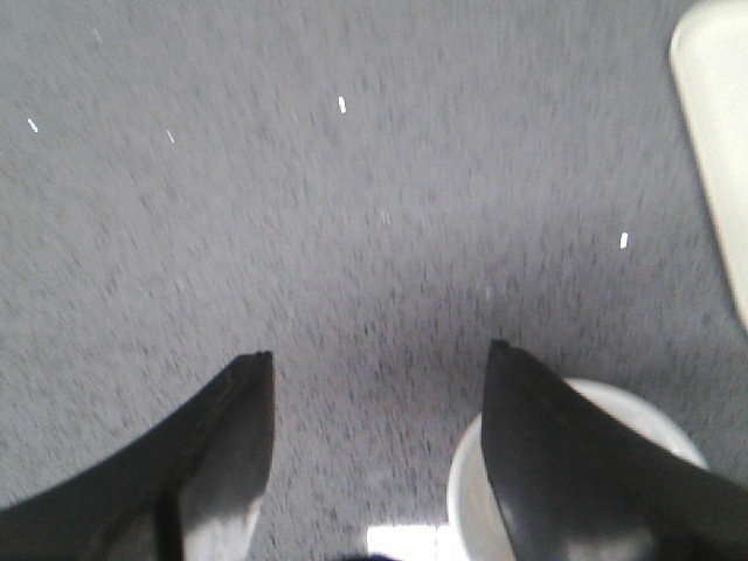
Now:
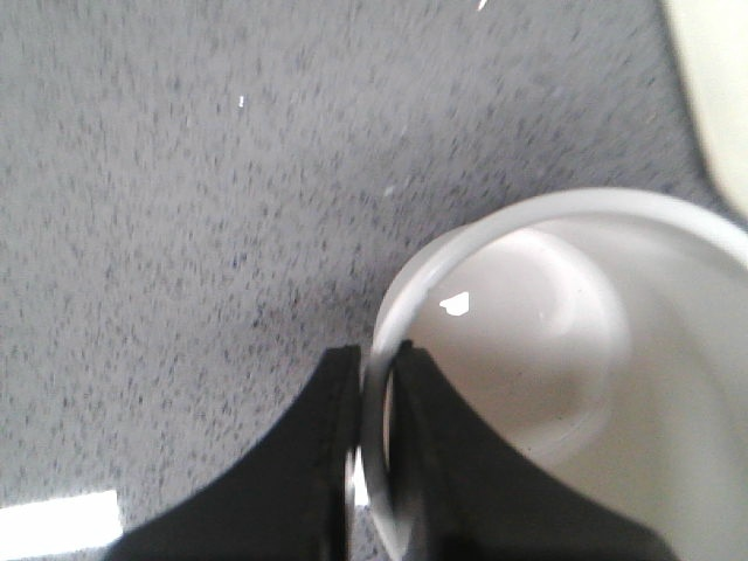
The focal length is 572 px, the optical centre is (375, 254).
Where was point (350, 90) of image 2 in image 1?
[467, 216]
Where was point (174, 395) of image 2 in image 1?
[307, 425]
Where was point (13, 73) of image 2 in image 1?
[220, 172]
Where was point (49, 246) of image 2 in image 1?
[228, 299]
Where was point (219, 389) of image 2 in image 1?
[341, 425]
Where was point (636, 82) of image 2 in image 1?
[684, 239]
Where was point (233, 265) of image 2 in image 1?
[364, 332]
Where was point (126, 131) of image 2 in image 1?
[297, 224]
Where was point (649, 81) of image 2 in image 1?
[694, 239]
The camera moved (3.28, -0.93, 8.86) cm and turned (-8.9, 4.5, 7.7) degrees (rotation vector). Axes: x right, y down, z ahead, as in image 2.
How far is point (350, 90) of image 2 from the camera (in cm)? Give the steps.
Match in image 1: (467, 216)
Lens distortion: small
Without the rotation = (467, 216) rotated by (8.9, -4.5, -7.7) degrees = (411, 117)
Parallax in x = 411 - 350 = 61 px
Pixels from centre = 411 - 375 = 36 px
Depth = (focal length · move right - pixels from centre · move ahead) / parallax = (572 · 3.28 - 36 · 8.86) / 61 = (1876.16 - 318.96) / 61 = 1557.2 / 61 = 25.5 cm
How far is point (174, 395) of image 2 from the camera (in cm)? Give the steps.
Match in image 1: (307, 425)
Lens distortion: small
Without the rotation = (307, 425) rotated by (8.9, -4.5, -7.7) degrees = (281, 344)
Parallax in x = 281 - 174 = 107 px
Pixels from centre = 281 - 375 = -94 px
Depth = (focal length · move right - pixels from centre · move ahead) / parallax = (572 · 3.28 - (-94) · 8.86) / 107 = (1876.16 - (-832.84)) / 107 = 2709 / 107 = 25.3 cm
